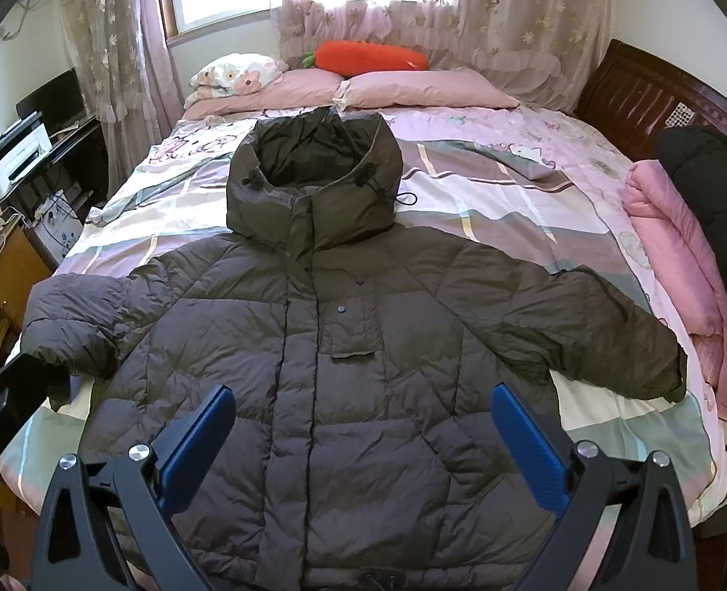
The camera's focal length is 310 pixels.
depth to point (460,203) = 507 millimetres
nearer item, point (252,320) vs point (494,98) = point (252,320)
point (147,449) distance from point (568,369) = 376 millimetres
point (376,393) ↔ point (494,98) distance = 1081 millimetres
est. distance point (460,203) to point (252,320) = 392 millimetres
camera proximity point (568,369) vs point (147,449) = point (147,449)
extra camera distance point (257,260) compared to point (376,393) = 104 millimetres
